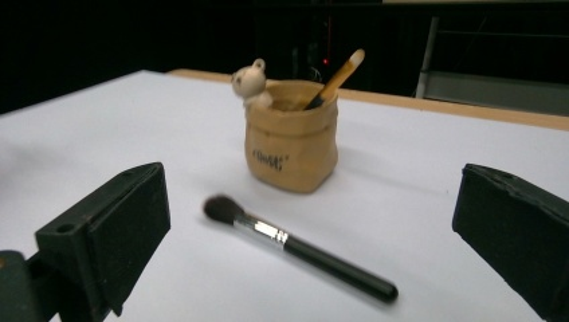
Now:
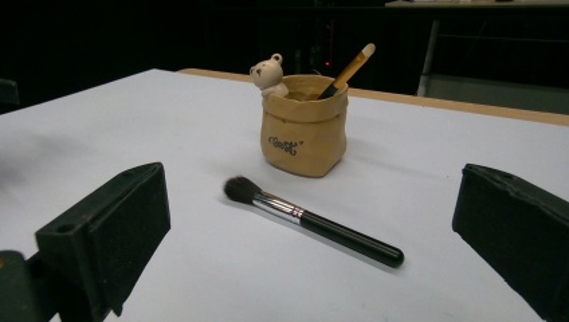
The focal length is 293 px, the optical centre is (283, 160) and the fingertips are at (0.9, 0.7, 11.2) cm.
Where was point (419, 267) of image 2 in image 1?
[415, 305]
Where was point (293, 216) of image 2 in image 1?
[277, 243]
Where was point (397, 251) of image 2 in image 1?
[391, 287]
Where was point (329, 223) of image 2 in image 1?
[315, 251]
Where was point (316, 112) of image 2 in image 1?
[301, 125]
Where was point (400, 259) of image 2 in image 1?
[394, 295]
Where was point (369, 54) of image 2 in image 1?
[358, 61]
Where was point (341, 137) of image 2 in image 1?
[331, 150]
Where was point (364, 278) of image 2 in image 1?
[353, 317]
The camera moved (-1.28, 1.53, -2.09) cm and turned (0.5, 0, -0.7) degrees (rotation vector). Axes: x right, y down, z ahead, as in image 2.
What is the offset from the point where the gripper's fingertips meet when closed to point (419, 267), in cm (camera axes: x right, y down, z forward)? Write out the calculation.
In image 1: (415, 305)
Lens distortion: small
Without the rotation = (415, 305) rotated by (-0.5, 0, 0.7) degrees = (414, 310)
Parallax in y = 310 − 267 = 43 px
Pixels from centre = 310 − 160 = 150 px
Depth = (focal length × move down − pixels from centre × move ahead) / parallax = (293 × 1.53 − 150 × (-2.09)) / 43 = (448.29 − (-313.5)) / 43 = 761.79 / 43 = 17.7 cm
Right of the camera = (x − centre x) × depth / focal length = (419 − 283) × 17.7 / 293 = 8.2 cm
Down from the camera = (y − centre y) × depth / focal length = (267 − 160) × 17.7 / 293 = 6.5 cm
Offset = (right, down, depth) − fingertips = (8.2, 6.5, 17.7) − (0.9, 0.7, 11.2) = (7.3, 5.8, 6.5) cm
Between the fingers? no
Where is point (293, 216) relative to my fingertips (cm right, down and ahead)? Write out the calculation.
In image 1: (277, 243)
Lens distortion: small
Without the rotation = (277, 243) rotated by (-0.5, 0, 0.7) degrees = (276, 246)
Parallax in y = 246 − 216 = 30 px
Pixels from centre = 246 − 160 = 86 px
Depth = (focal length × move down − pixels from centre × move ahead) / parallax = (293 × 1.53 − 86 × (-2.09)) / 30 = (448.29 − (-179.74)) / 30 = 628.03 / 30 = 20.9 cm
Right of the camera = (x − centre x) × depth / focal length = (293 − 283) × 20.9 / 293 = 0.7 cm
Down from the camera = (y − centre y) × depth / focal length = (216 − 160) × 20.9 / 293 = 4.0 cm
Offset = (right, down, depth) − fingertips = (0.7, 4.0, 20.9) − (0.9, 0.7, 11.2) = (-0.2, 3.3, 9.7) cm
Between the fingers? no
